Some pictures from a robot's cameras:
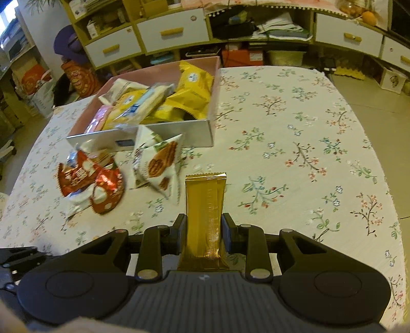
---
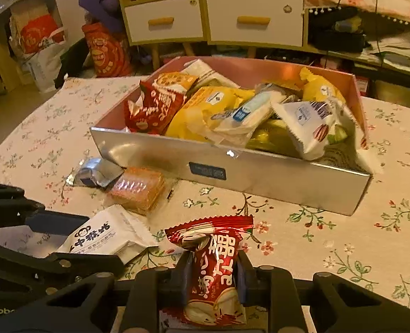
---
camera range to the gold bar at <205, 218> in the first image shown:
139 millimeters
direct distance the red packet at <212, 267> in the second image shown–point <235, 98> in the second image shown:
187 millimeters
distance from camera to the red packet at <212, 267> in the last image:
120 millimeters
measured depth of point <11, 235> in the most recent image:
220 millimeters
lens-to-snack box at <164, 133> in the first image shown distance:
234 millimeters
